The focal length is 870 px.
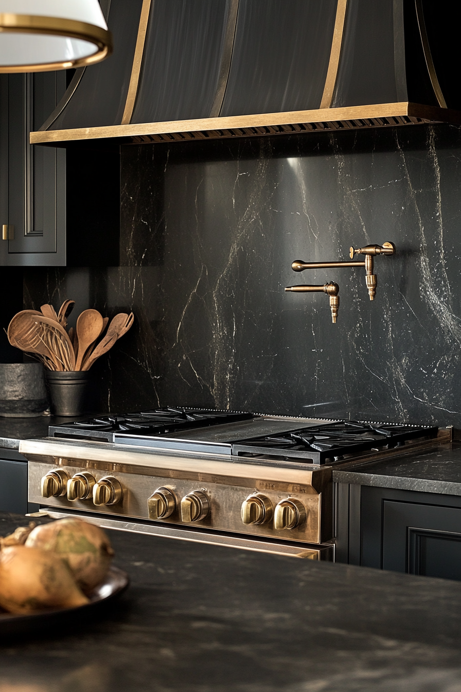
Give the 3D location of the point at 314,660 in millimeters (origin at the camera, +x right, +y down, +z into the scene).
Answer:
(80, 303, 833)

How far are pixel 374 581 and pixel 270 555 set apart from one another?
20 cm

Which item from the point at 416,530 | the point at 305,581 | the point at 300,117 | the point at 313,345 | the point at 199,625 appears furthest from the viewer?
the point at 313,345

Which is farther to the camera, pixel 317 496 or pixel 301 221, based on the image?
pixel 301 221

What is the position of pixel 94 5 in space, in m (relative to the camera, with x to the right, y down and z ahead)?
(-0.18, -0.44, 1.13)

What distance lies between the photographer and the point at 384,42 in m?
2.41

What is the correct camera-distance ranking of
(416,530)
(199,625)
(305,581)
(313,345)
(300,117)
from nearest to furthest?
(199,625) < (305,581) < (416,530) < (300,117) < (313,345)

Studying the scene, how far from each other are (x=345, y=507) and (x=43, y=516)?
89cm

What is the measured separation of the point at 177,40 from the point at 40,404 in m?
1.38

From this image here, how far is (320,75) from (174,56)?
0.56 m

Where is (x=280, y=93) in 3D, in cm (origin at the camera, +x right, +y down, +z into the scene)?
(14, -73, 250)

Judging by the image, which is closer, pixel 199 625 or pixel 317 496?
pixel 199 625

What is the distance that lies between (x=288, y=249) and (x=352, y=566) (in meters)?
1.84

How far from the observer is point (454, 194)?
2.62m

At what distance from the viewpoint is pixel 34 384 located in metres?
3.19

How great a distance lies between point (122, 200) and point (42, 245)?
39 cm

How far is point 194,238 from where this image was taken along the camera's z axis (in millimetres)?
3143

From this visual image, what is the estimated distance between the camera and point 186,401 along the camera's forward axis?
3186mm

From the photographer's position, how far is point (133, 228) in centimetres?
329

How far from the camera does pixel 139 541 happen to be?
132 centimetres

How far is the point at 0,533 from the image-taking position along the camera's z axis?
4.50 feet

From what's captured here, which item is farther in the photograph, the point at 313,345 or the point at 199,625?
the point at 313,345

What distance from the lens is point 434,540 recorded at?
6.61 ft
